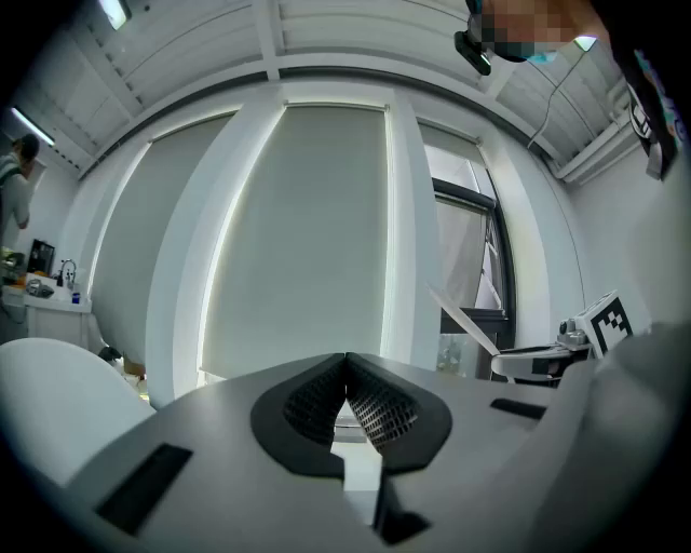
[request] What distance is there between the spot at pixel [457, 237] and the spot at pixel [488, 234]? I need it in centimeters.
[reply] 38.2 cm or so.
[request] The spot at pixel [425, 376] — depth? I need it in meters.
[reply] Close to 0.072 m.
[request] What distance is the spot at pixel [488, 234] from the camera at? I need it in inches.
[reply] 51.5 in.
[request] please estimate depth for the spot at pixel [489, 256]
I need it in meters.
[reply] I'd estimate 1.319 m.
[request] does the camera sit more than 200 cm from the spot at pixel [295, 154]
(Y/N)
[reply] N
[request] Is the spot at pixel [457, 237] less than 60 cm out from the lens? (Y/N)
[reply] N
